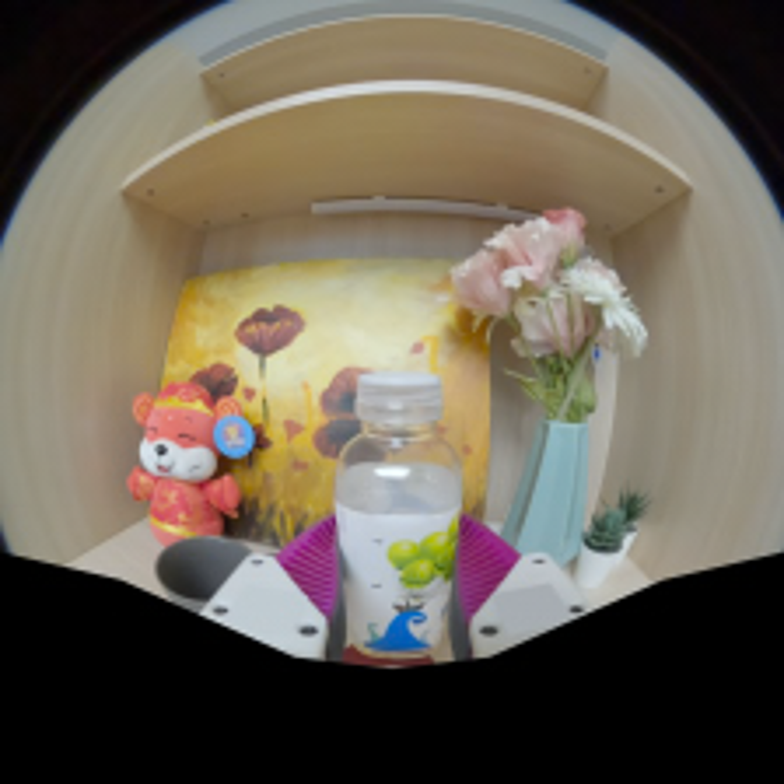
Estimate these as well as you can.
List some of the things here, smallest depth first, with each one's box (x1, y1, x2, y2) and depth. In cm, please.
1. gray cup: [154, 536, 252, 612]; 17.9 cm
2. pink and white flower: [486, 217, 564, 290]; 22.5 cm
3. small potted succulent: [574, 490, 651, 588]; 25.5 cm
4. pink and white flower: [511, 294, 595, 357]; 26.4 cm
5. pink and white flower: [452, 248, 511, 318]; 26.6 cm
6. red plush toy: [126, 382, 242, 546]; 27.2 cm
7. light blue vase: [500, 420, 588, 567]; 27.8 cm
8. yellow flower painting: [161, 259, 490, 546]; 38.3 cm

